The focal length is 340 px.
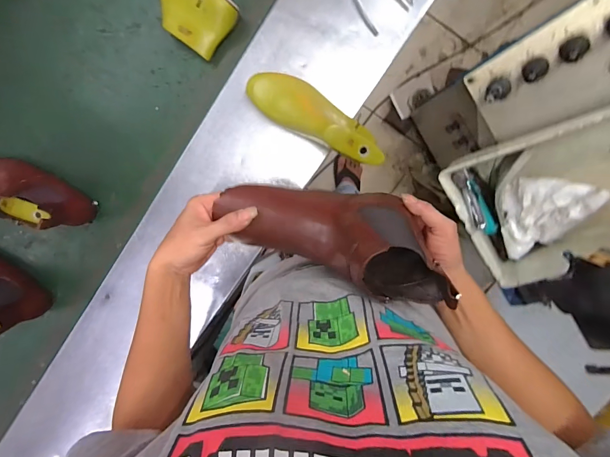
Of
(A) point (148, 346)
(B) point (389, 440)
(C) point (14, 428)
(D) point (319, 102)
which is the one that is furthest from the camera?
(C) point (14, 428)

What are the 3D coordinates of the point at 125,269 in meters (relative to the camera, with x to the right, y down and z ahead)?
(-0.390, 0.088, 0.710)

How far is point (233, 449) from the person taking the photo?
0.228m

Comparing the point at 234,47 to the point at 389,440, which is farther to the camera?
the point at 234,47

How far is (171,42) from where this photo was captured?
26.37 inches

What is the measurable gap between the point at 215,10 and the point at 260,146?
0.257m

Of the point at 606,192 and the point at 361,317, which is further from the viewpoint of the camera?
the point at 606,192

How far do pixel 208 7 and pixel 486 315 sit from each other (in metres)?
0.677

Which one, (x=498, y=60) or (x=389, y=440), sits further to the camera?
(x=498, y=60)

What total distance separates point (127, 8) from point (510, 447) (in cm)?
89.8

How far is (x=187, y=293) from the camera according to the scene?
45.7 cm

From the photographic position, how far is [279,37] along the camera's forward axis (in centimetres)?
63.7

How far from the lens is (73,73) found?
695mm

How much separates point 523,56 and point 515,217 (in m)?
0.327

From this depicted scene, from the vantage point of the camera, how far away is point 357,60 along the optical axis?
2.131 ft

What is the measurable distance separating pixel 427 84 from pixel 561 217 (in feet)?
2.806

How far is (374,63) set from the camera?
0.649 metres

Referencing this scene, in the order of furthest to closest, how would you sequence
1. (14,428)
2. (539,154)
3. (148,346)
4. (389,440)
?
(14,428), (539,154), (148,346), (389,440)

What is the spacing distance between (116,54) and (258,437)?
77.0 centimetres

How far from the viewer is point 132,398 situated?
1.348 feet

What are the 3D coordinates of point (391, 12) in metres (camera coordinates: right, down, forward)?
(0.154, -0.394, 0.637)

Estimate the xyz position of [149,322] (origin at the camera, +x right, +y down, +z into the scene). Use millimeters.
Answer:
(-201, 121, 426)

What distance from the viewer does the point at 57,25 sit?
0.687 meters
